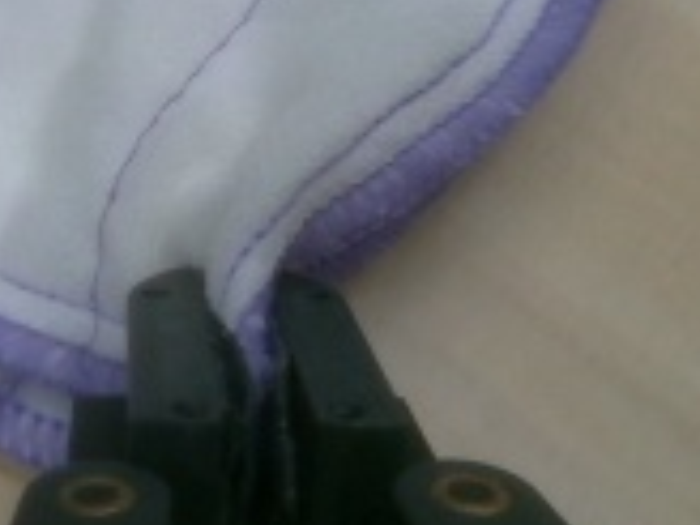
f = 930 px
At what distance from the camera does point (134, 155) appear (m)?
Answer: 0.105 metres
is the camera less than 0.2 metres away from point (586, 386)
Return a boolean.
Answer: true
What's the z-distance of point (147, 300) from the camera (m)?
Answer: 0.090 metres
